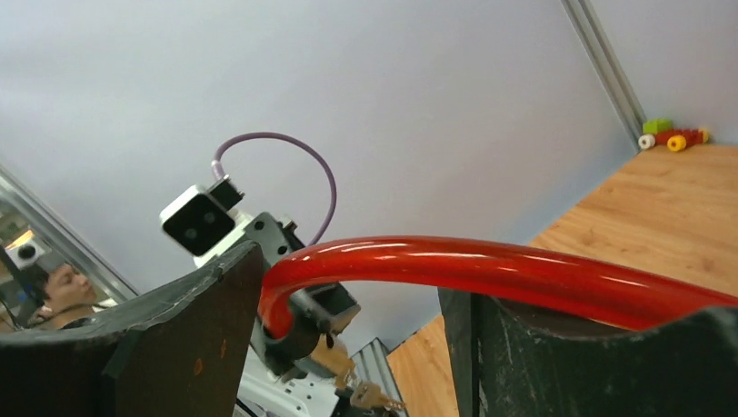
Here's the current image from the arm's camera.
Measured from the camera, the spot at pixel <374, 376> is 0.759 m away.
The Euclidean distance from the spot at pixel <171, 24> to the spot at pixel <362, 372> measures 0.734 m.
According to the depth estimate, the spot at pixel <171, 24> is 0.648 m from the camera.
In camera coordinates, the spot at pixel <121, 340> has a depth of 0.062 m.
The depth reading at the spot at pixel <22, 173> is 0.660 m.
